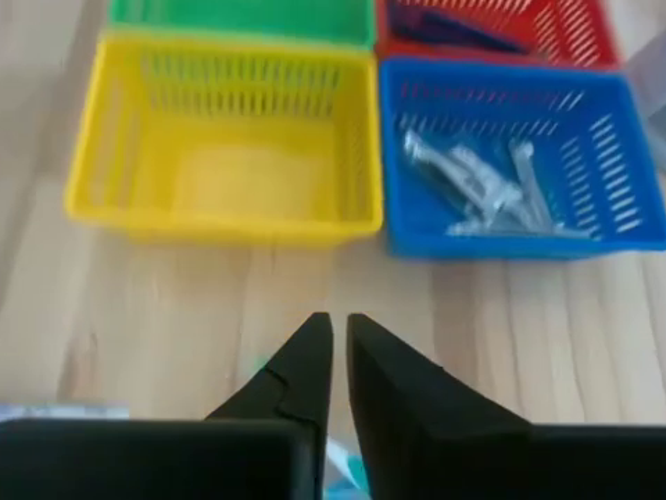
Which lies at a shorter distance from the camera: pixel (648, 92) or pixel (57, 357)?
Pixel (57, 357)
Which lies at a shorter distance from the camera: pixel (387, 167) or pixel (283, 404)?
Pixel (283, 404)
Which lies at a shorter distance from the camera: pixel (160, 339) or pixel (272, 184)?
Pixel (160, 339)
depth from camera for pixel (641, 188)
0.259m
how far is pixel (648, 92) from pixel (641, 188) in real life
0.096m
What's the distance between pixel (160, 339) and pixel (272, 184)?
0.118m
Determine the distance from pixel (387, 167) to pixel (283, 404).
0.192m
